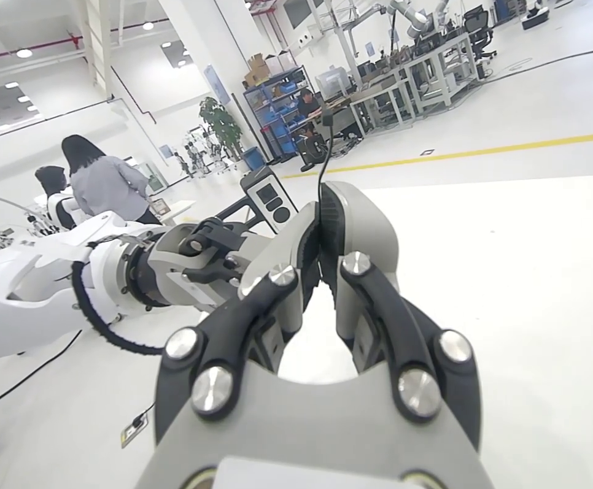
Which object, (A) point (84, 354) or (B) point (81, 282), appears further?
(A) point (84, 354)

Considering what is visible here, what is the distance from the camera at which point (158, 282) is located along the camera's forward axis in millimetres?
214

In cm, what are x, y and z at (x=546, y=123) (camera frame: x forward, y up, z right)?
(193.6, 99.5, 206.4)

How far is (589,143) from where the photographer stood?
4.971ft

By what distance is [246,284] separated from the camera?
8.7cm

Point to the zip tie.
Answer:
[323, 168]

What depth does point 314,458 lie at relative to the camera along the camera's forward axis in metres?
0.06

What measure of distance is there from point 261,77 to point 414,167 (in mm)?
3394

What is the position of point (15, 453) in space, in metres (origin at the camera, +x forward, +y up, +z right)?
(1.946, -1.159, -1.600)

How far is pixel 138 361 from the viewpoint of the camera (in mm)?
2074

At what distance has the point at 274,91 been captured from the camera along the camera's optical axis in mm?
4438

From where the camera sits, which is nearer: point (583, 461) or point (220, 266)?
point (220, 266)

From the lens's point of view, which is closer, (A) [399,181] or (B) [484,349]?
(B) [484,349]

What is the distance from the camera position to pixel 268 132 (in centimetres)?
485.2

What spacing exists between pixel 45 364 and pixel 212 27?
194.25 inches

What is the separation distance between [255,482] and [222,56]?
561.3cm

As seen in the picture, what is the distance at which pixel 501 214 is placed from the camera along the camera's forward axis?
46.2 cm

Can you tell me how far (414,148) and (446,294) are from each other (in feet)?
9.41
